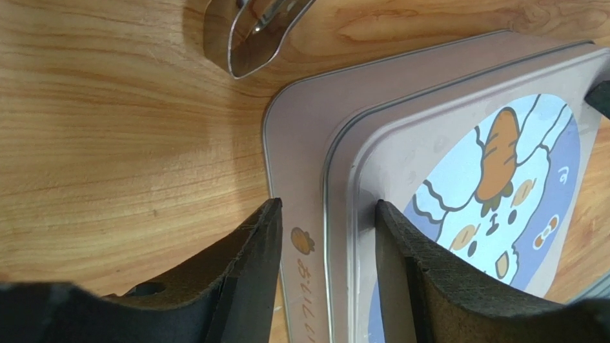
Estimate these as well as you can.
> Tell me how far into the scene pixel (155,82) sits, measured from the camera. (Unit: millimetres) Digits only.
150
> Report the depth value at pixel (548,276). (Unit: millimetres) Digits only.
280
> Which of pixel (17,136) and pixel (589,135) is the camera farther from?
pixel (589,135)
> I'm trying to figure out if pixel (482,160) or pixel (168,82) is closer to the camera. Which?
pixel (168,82)
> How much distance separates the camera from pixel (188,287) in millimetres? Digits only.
76
